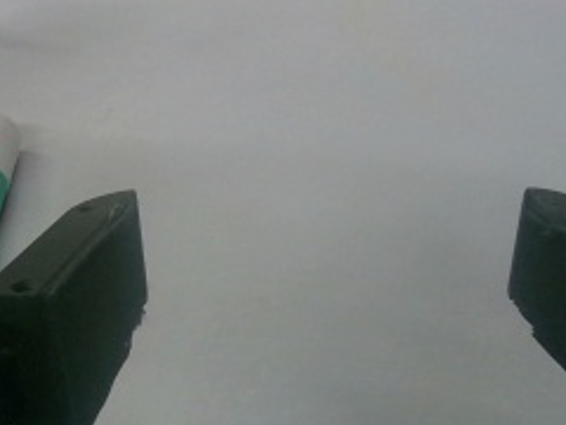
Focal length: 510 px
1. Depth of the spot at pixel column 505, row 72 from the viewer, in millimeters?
Estimated at 220 mm.
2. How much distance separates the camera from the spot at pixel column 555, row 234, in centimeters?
Somewhere near 8.5 cm.
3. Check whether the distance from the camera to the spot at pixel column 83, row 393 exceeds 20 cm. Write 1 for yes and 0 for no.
0
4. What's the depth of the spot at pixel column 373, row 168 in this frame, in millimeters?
Somewhere near 196 mm.
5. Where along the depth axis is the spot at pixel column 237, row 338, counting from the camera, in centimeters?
The spot at pixel column 237, row 338 sits about 16.3 cm away.
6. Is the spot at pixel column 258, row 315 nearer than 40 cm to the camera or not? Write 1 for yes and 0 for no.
1
